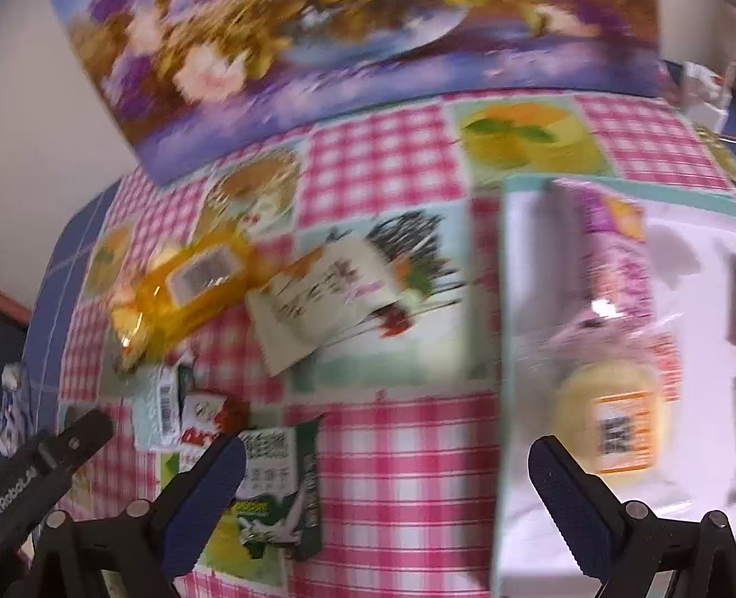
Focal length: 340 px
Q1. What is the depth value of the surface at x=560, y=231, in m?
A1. 0.172 meters

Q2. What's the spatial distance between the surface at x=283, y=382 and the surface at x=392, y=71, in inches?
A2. 10.7 inches

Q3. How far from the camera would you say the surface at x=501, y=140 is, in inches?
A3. 8.9 inches

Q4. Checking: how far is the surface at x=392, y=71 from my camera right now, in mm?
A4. 256 millimeters

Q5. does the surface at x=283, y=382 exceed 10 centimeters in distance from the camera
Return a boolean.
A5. true

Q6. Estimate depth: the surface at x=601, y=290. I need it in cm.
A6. 12.4 centimeters

